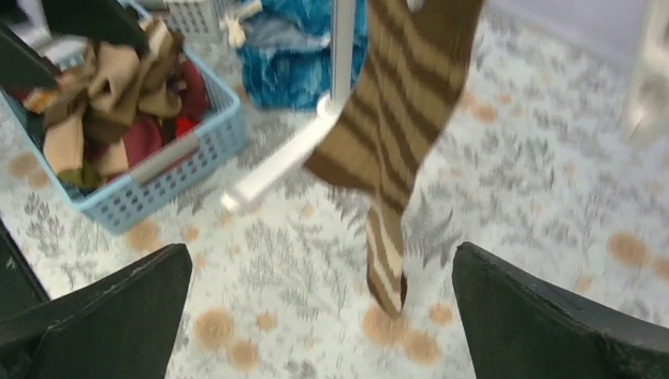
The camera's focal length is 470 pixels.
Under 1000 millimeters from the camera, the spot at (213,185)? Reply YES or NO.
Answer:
YES
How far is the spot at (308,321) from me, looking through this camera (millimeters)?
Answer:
Roughly 460 millimeters.
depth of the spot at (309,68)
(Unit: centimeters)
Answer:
Close to 62.1 centimeters.
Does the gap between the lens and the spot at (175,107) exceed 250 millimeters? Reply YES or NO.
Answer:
YES
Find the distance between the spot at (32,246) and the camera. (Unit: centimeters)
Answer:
Depth: 52.5 centimeters.
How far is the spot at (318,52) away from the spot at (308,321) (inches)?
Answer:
Close to 13.8 inches.
